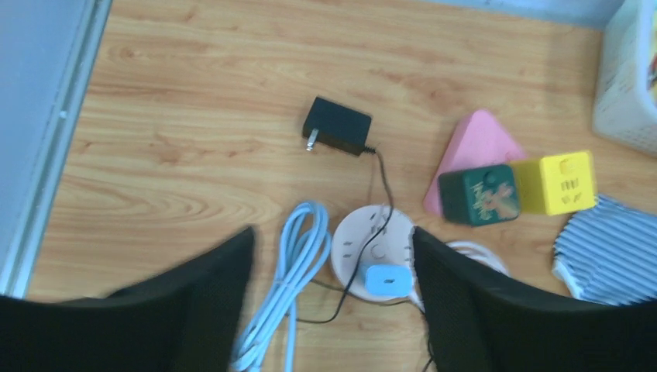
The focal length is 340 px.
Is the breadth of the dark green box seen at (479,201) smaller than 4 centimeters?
No
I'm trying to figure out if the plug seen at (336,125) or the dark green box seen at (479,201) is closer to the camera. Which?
The dark green box
